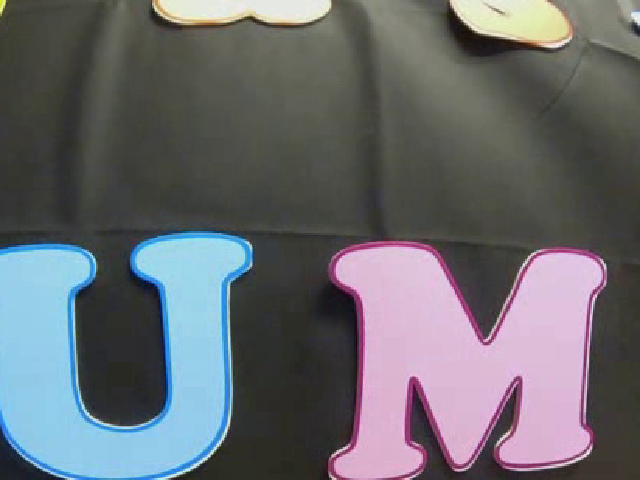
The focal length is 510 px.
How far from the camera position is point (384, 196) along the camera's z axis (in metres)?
0.537

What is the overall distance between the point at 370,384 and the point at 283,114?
0.347m

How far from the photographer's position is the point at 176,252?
49.8 centimetres

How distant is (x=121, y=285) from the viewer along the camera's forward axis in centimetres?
48.9

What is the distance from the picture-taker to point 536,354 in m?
0.522

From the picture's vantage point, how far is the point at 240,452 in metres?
0.483

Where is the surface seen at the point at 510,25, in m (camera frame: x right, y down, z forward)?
(0.262, -0.350, 0.593)

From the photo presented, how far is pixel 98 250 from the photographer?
19.23 inches

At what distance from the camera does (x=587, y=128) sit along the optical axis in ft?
1.862

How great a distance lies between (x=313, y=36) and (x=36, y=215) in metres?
0.394

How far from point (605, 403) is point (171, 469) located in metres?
0.532

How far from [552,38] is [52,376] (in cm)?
80.2

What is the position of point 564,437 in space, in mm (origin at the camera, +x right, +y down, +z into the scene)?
(306, 245, 506)

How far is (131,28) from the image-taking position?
0.541 m

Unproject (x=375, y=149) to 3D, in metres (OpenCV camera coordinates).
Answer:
(0.062, -0.115, 0.543)

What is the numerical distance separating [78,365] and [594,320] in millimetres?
599

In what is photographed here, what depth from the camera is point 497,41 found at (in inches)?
23.16

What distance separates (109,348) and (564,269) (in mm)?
524
